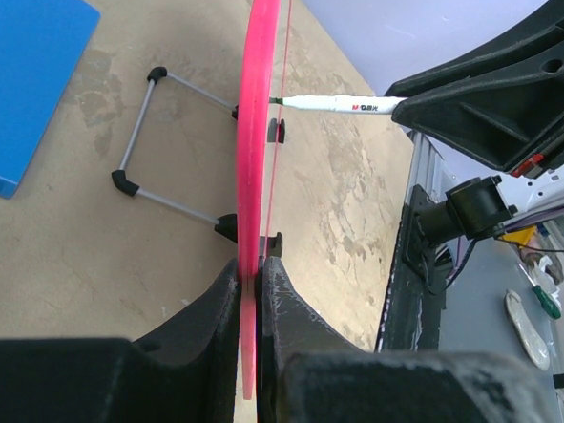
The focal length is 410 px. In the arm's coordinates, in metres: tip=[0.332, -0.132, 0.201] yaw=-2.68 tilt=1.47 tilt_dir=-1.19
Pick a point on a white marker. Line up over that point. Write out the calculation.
White marker: pixel (339, 103)
Going straight down, the gripper lands at: (78, 363)
Offset right in the picture ≈ 0.045 m
Offset up in the picture ≈ 0.111 m
Picture right, in the arm's axes = (cos(yaw), sin(yaw)) = (cos(-2.68), sin(-2.68)) = (-0.895, -0.445)
Picture up, in the arm's axes = (-sin(yaw), cos(yaw)) = (0.445, -0.895)
Move = offset right * picture right + offset up * picture up = 0.045 * (-0.895, -0.445) + 0.111 * (0.445, -0.895) = (0.009, -0.119) m
Goal = tip + move = (0.332, -0.132) + (0.009, -0.119) = (0.341, -0.251) m
Length of the move = sqrt(0.009^2 + (-0.119)^2) = 0.119 m
Lined up to begin with (within 0.02 m)? 0.119 >= 0.02, so no
